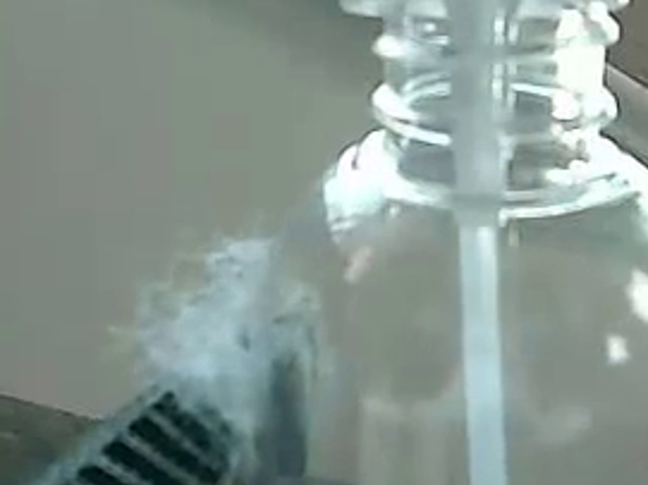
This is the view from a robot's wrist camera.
**Question:** What's the camera's distance to the spot at pixel (558,402), in meters? Use a full sentence.
**Answer:** The estimated depth of the spot at pixel (558,402) from the camera is 0.100 meters.

**Question:** For my depth test, please say which of the spot at pixel (316,376) and the spot at pixel (34,132) is the farther object. Use a full sentence.
**Answer:** Looking at the spot at pixel (316,376) and the spot at pixel (34,132), the one further back is the spot at pixel (34,132).

**Question:** How long would a straight line from the spot at pixel (558,402) to the spot at pixel (316,376) be, in meters? Use a full sentence.
**Answer:** The actual distance between the spot at pixel (558,402) and the spot at pixel (316,376) is close to 0.023 meters.

**Question:** Judging from the image, how far is the spot at pixel (34,132) from the spot at pixel (230,173), in meters? Use a full sentence.
**Answer:** A string stretched from the spot at pixel (34,132) to the spot at pixel (230,173) would measure 0.087 meters.

**Question:** Does the spot at pixel (249,218) appear closer to the camera than the spot at pixel (630,385) in this picture?
**Answer:** Nope.

**Question:** Estimate how far from the lens the spot at pixel (147,323) is. Measure in meters. Use a full sentence.
**Answer:** The spot at pixel (147,323) lies at roughly 0.501 meters from the camera.

**Question:** What's the distance from my viewpoint to the spot at pixel (230,173), in meters? Use a full sentence.
**Answer:** The z-distance from the camera to the spot at pixel (230,173) is 0.487 meters.

**Question:** Work out how far the spot at pixel (147,323) is from the spot at pixel (630,385). Measure in meters. Use a full sentence.
**Answer:** The segment joining the spot at pixel (147,323) and the spot at pixel (630,385) has a length of 0.415 meters.

